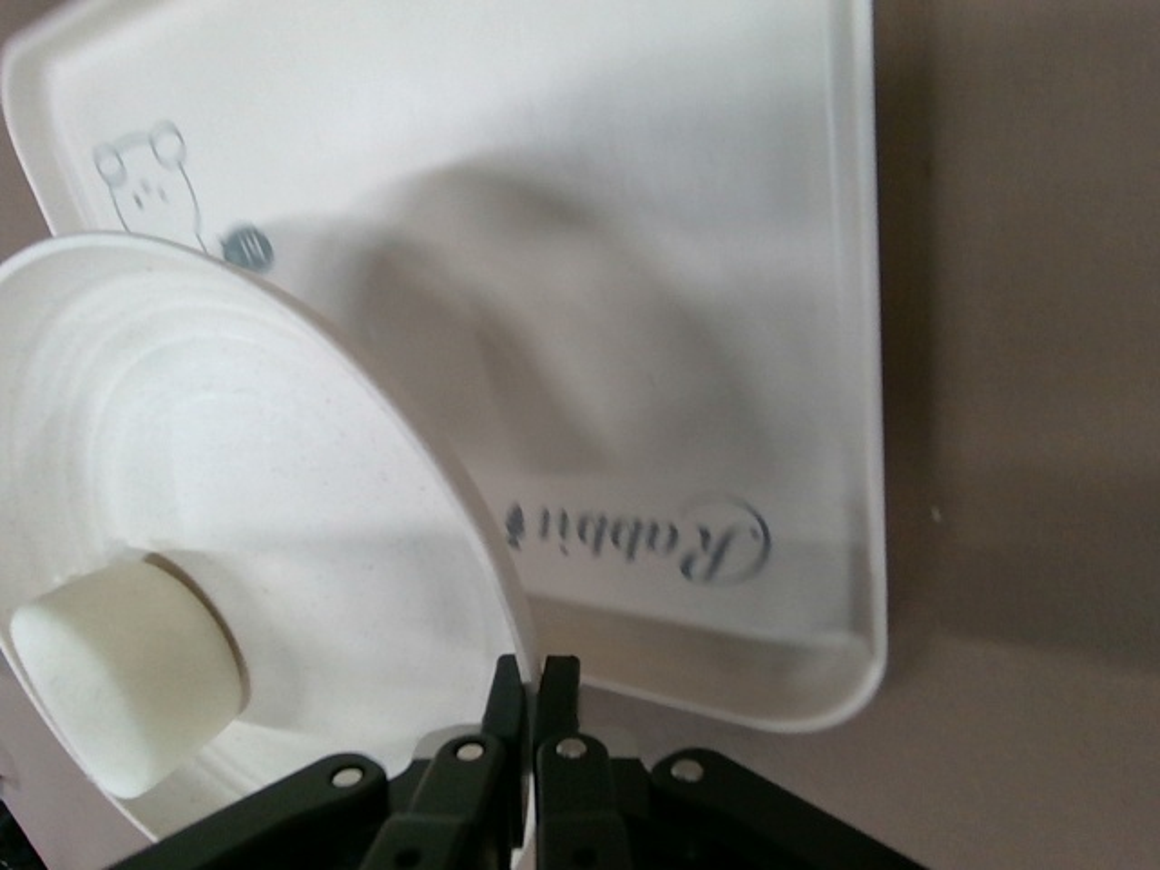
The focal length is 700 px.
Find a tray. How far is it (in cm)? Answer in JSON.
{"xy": [637, 274], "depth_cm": 17.0}
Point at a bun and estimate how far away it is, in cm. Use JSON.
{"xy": [129, 698], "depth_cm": 19.1}
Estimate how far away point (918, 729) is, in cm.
18.1
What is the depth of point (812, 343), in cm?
15.4
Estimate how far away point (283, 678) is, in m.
0.22
